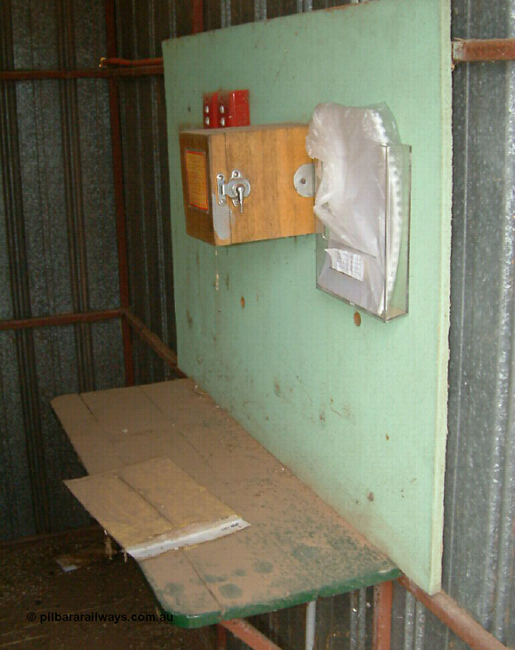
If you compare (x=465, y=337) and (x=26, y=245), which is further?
(x=26, y=245)

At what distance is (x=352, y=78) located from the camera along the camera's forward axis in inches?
67.9

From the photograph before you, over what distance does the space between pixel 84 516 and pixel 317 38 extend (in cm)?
388

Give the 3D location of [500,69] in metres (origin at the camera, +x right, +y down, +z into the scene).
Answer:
(0.43, -0.45, 1.38)

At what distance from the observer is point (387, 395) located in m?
1.76

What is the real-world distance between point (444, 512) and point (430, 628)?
12.0 inches

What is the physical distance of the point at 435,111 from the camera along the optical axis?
1469 mm

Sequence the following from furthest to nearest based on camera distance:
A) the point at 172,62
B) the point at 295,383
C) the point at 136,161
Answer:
1. the point at 136,161
2. the point at 172,62
3. the point at 295,383

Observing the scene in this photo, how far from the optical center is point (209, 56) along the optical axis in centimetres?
252

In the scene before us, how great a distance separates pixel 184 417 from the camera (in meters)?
2.79

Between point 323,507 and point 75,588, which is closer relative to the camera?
point 323,507

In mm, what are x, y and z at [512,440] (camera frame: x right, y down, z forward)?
(490, 222, 1499)

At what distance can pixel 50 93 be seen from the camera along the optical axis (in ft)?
14.5

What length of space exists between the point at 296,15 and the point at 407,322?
0.84 m

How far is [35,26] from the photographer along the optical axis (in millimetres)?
4312

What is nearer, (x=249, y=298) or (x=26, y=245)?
(x=249, y=298)

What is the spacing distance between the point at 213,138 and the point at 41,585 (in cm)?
337

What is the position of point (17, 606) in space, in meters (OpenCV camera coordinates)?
(-1.29, 1.51, 4.19)

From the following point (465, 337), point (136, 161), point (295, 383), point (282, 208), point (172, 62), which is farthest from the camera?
point (136, 161)

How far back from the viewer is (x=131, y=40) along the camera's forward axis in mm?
3992

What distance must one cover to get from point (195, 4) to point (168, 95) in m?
0.34

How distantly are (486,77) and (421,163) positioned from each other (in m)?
0.20

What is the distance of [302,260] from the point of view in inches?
82.5
